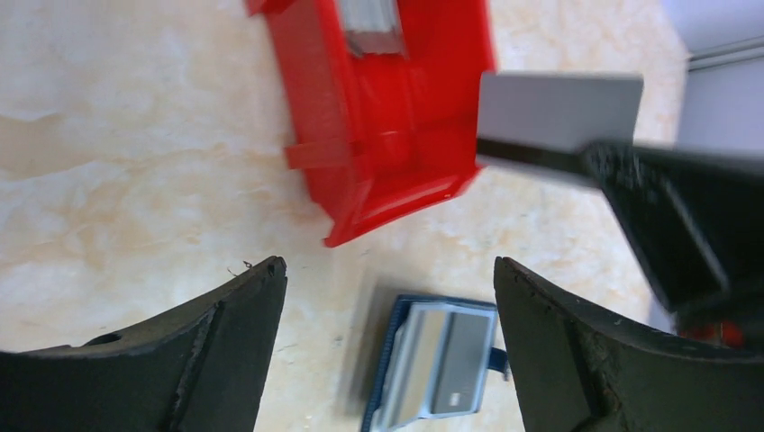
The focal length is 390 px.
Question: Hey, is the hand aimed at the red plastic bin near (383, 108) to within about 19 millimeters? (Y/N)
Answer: N

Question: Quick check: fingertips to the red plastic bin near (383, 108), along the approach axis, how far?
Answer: Around 16.2 centimeters

